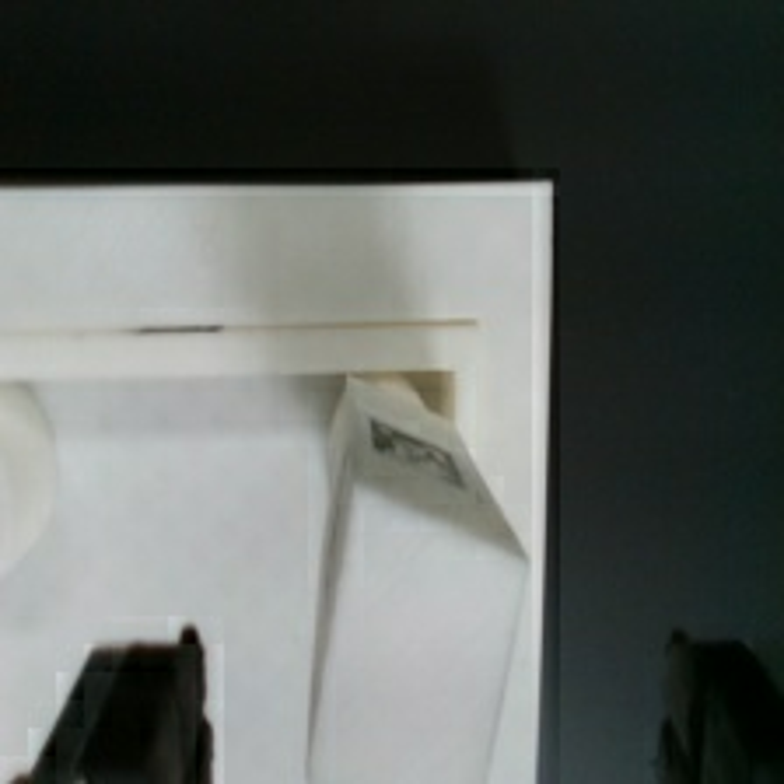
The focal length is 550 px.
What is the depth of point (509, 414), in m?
0.152
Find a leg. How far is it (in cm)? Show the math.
Pixel: (428, 561)
Edges: (324, 578), (523, 594)
Size in the image = sqrt((523 - 324)**2 + (594 - 578)**2) = 200 px
True size ~ 3.2 cm
Distance = focal length * true size / size in the image = 550 * 3.2 / 200 = 8.8 cm
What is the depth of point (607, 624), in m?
0.195
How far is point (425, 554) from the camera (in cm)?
8.6
